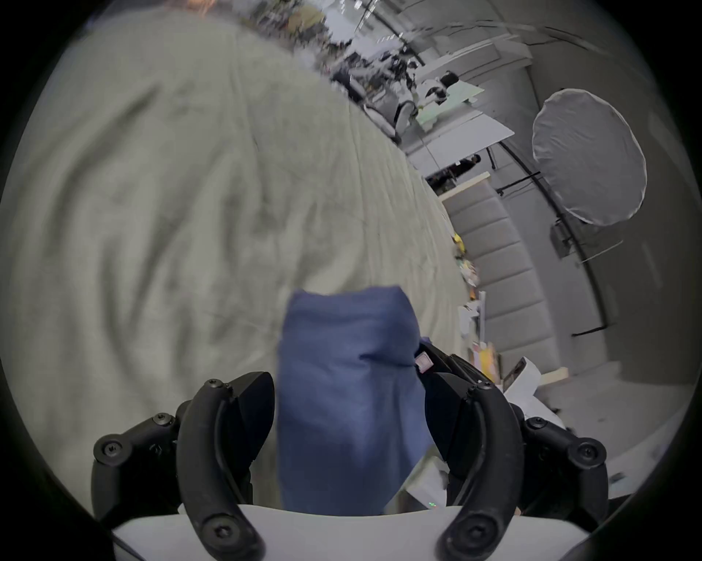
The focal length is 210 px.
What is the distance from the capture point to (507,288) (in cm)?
79.7

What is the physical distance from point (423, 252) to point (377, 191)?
0.609 ft

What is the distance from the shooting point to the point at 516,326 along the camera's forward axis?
72.1 centimetres

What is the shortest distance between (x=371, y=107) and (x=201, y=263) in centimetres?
310.9

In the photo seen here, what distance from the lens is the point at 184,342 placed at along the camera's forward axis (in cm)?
8.3

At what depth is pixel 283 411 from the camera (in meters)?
0.110

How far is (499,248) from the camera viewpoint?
867 mm

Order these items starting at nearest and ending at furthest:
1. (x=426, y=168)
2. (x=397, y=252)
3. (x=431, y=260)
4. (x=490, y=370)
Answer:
(x=397, y=252), (x=431, y=260), (x=490, y=370), (x=426, y=168)

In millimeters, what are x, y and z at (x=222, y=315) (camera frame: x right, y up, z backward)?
(-75, -20, -106)

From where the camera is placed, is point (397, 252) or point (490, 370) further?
point (490, 370)

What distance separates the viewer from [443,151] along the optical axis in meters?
2.474

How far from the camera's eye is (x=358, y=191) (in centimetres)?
30.9

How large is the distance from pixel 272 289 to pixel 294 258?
0.120ft

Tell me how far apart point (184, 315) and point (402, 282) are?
0.285 metres

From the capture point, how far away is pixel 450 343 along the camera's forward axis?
0.424 metres

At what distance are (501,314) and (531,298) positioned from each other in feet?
0.541

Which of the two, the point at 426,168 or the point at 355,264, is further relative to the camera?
the point at 426,168

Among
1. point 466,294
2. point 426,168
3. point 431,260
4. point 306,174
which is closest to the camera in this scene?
point 306,174

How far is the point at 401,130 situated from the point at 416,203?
2.574m

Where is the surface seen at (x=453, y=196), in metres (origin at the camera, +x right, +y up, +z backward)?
(0.644, 0.538, -1.140)

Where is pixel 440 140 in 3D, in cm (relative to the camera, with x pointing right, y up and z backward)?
(142.1, 226.8, -263.5)

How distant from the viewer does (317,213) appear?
0.210m

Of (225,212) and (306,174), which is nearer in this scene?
(225,212)
